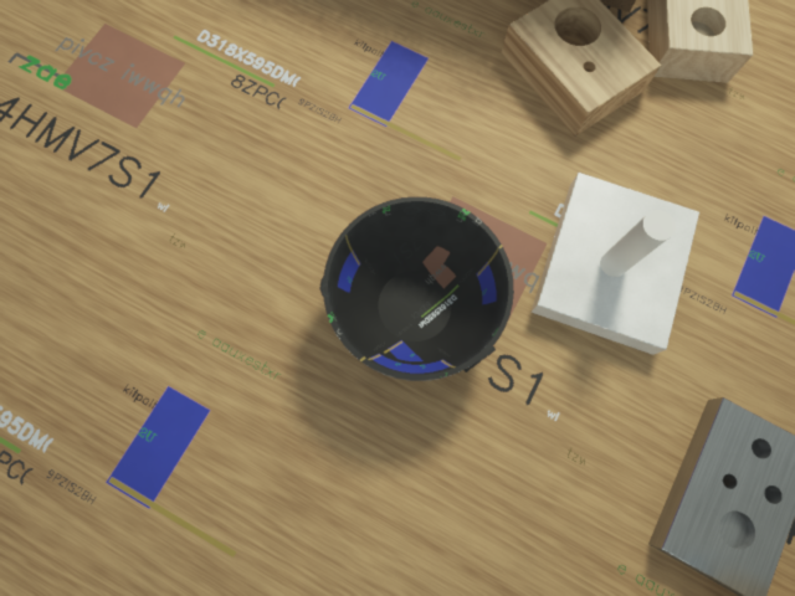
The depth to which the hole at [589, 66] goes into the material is 0.009m.
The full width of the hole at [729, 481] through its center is 0.008m.
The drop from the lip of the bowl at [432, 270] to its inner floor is 0.047m.
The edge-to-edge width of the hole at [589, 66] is 0.009m.
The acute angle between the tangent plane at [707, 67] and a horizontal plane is 90°.
